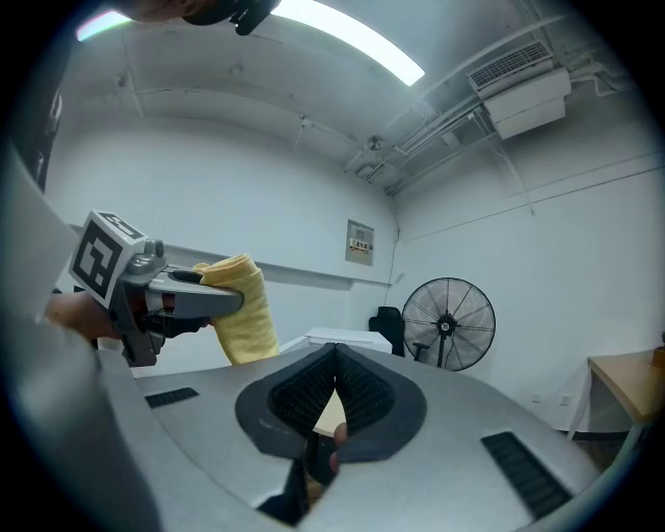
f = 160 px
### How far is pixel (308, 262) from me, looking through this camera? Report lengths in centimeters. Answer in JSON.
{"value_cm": 161.0}

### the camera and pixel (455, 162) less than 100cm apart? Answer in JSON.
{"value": false}

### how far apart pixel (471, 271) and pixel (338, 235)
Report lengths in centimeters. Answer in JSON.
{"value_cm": 155.0}

